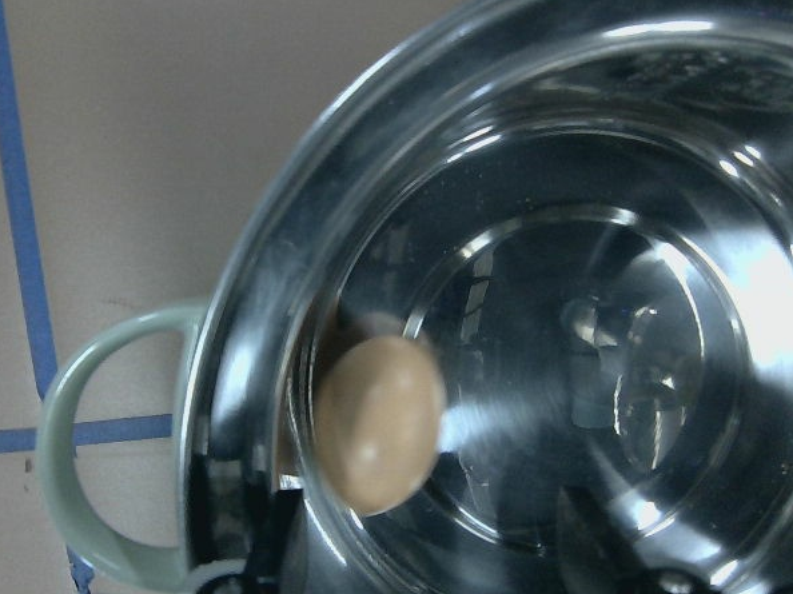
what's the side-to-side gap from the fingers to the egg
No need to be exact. 12 mm left.
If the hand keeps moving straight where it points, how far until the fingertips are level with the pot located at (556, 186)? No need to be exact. 76 mm.
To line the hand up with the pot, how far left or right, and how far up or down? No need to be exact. 51 mm right; 90 mm up.
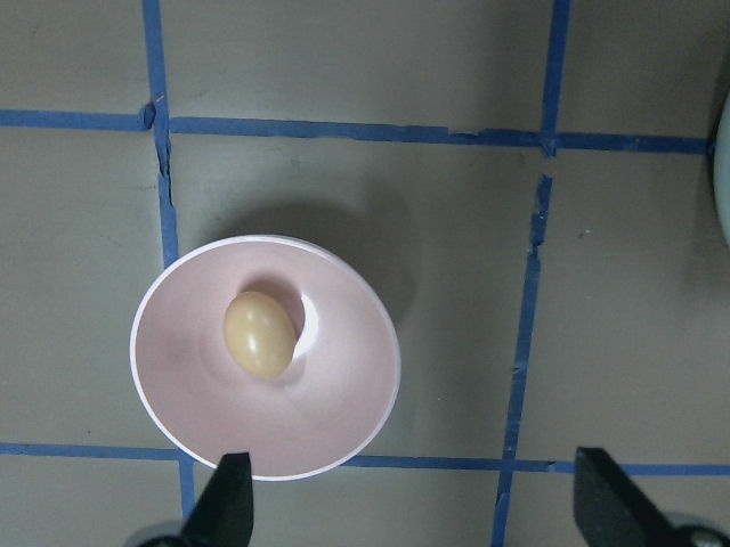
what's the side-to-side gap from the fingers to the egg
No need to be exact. 80 mm left.
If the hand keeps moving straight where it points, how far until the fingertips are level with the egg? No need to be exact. 162 mm.
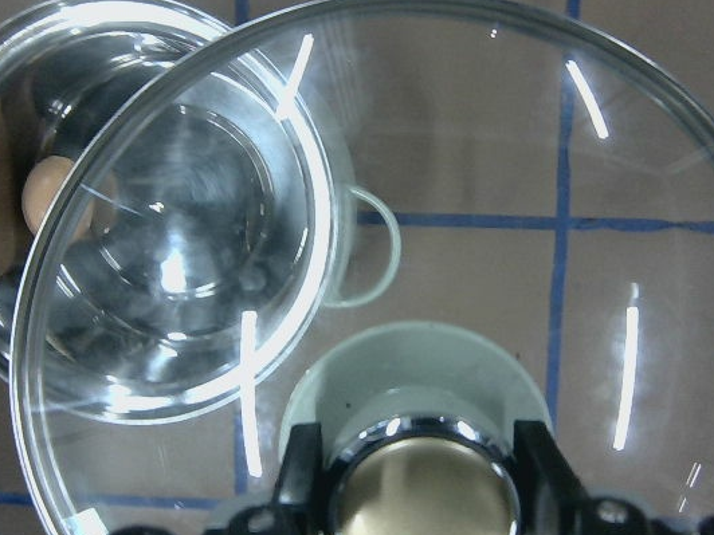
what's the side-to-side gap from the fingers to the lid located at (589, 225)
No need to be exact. 153 mm right.
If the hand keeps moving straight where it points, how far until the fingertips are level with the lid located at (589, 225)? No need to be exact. 318 mm.
